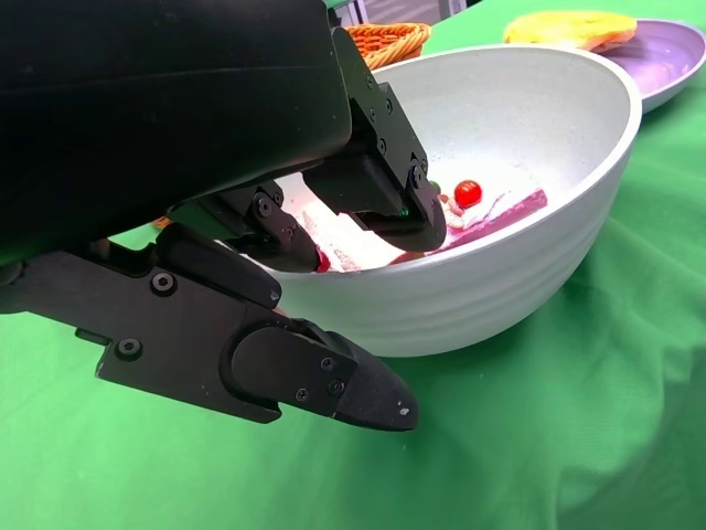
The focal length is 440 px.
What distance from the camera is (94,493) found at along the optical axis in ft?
0.71

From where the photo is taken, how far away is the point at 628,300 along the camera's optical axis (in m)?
0.21

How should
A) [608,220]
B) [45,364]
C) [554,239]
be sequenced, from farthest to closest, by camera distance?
[45,364] → [608,220] → [554,239]

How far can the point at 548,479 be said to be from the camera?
16.5cm

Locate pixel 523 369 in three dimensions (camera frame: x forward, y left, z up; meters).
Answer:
(0.202, -0.076, -0.049)

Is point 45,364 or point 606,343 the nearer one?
point 606,343

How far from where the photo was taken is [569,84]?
0.23 m

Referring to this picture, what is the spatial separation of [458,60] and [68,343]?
1.093ft

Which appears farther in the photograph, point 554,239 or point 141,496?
point 141,496

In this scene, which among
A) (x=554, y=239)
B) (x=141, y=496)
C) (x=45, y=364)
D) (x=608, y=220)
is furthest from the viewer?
(x=45, y=364)

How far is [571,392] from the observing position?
0.19m

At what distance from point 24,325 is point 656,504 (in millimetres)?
435

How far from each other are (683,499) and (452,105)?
0.22m

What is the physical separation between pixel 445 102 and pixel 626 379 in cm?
17.9

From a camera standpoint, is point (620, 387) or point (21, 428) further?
point (21, 428)

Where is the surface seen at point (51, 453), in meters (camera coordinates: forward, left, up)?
(0.245, 0.178, -0.107)

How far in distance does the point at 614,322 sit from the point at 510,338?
49mm

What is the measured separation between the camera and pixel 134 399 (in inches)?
10.16

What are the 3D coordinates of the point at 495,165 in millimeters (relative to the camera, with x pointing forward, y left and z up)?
(274, -86, 64)

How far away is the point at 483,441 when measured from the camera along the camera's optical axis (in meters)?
0.18

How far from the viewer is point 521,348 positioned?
211mm

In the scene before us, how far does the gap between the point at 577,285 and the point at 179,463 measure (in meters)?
0.23

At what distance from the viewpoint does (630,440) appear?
0.17 m
